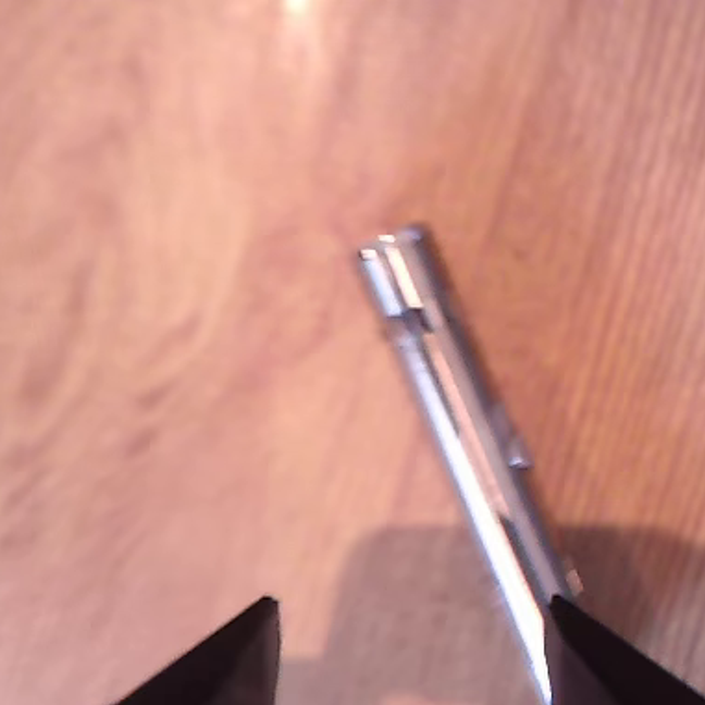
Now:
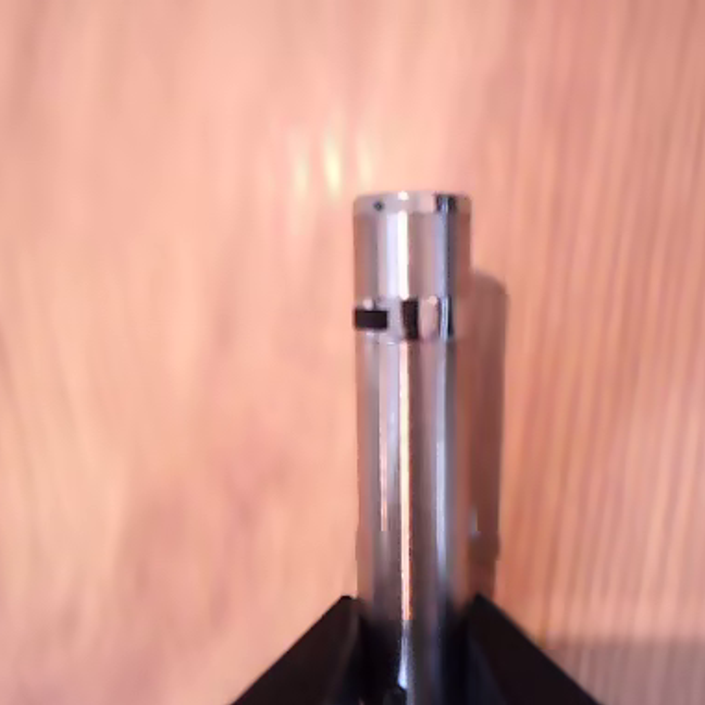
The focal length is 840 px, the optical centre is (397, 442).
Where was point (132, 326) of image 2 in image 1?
[258, 68]
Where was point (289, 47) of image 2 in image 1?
out of view
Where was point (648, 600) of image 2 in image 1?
[677, 344]
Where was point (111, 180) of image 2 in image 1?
out of view
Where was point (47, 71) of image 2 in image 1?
out of view
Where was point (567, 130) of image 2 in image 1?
out of view
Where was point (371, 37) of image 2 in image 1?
out of view
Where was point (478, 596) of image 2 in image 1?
on the gripper
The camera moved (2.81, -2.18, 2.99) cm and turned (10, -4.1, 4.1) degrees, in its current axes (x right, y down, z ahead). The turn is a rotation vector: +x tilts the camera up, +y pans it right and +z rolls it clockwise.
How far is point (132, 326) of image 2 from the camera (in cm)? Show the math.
Match in image 1: (258, 68)
Lens distortion: small
Without the rotation = (258, 68) rotated by (-10, 4.1, -4.1) degrees = (306, 243)
Parallax in x = 306 − 132 = 174 px
Pixels from centre = 306 − 397 = -91 px
Depth = (focal length × move right − pixels from centre × move ahead) ÷ parallax = (840 × 2.81 − (-91) × 2.99) ÷ 174 = (2360.4 − (-272.09)) ÷ 174 = 2632.49 ÷ 174 = 15.1 cm
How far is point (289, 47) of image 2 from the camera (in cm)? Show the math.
Match in image 1: out of view, so can't triangulate
Depth ≈ 14.7 cm
